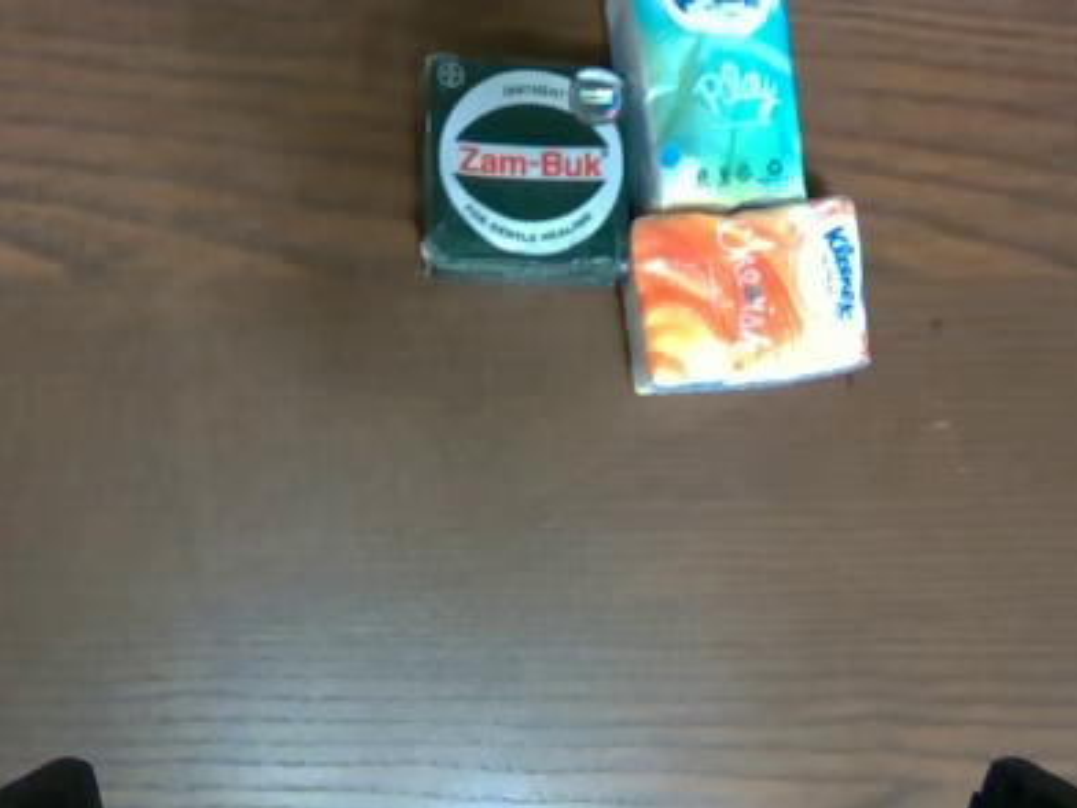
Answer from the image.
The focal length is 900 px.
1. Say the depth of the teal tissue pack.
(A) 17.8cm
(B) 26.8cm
(B)
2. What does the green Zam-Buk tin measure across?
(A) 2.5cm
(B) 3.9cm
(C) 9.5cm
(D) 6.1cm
(D)
